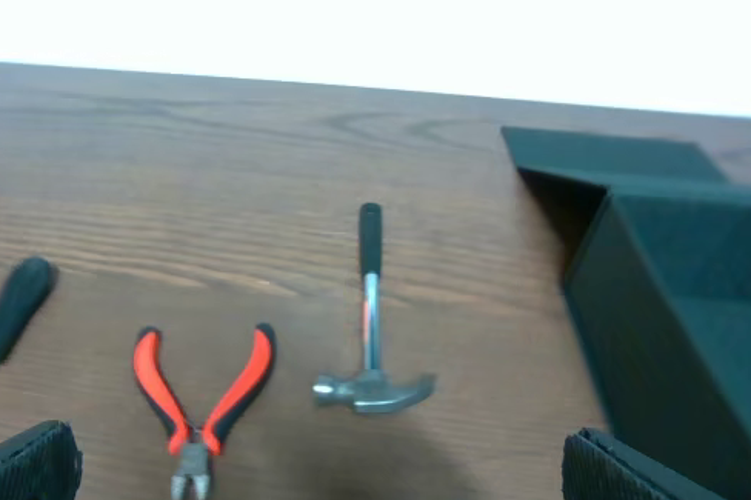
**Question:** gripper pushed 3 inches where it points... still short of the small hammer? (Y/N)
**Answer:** Y

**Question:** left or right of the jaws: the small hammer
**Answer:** Should be right.

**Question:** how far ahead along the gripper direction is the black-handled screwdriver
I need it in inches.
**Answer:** 7.7 inches from the fingertips.

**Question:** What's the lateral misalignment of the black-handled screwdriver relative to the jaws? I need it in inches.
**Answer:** Close to 7.0 inches left.

